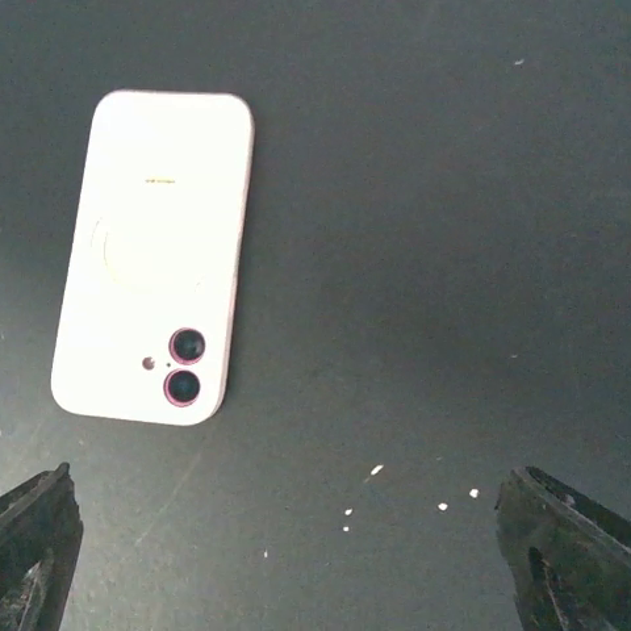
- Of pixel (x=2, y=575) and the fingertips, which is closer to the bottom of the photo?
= pixel (x=2, y=575)
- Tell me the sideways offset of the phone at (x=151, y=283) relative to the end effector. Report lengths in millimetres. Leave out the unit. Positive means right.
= -59
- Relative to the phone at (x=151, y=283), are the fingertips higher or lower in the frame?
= lower
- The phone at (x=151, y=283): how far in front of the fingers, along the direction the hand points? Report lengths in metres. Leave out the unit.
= 0.137
